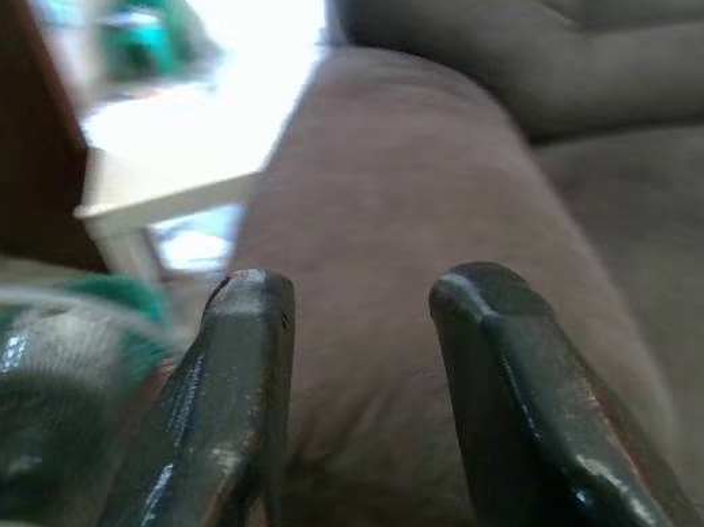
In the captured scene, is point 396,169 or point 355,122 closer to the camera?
point 396,169

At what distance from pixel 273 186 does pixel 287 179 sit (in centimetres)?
1.1

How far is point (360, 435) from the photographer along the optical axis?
254 millimetres

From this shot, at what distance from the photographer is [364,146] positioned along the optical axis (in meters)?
0.425

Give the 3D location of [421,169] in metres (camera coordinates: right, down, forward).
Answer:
(0.049, -0.068, 0.393)

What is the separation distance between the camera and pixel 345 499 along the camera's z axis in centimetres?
27.6

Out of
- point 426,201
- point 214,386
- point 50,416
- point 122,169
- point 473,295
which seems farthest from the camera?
point 122,169

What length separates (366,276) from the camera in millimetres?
292

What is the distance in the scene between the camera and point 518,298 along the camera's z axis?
0.083 metres

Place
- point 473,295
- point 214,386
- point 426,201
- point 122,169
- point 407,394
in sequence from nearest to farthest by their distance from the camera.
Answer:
point 214,386
point 473,295
point 407,394
point 426,201
point 122,169

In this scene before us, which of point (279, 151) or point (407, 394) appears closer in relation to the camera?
point (407, 394)

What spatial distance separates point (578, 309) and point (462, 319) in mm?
247

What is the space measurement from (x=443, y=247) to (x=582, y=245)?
0.456ft

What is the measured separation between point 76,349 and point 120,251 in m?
0.524

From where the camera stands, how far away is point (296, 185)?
0.387 m

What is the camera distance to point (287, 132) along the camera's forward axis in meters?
0.518

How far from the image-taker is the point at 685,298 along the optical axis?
0.437m

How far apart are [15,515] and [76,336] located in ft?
0.427

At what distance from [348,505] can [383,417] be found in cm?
6.5

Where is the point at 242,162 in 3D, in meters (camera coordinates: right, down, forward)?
(-0.192, -0.177, 0.948)

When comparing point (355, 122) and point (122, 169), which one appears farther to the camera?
point (122, 169)

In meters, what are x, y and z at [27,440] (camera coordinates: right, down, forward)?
(-0.250, 0.136, 0.411)

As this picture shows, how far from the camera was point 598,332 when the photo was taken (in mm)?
301
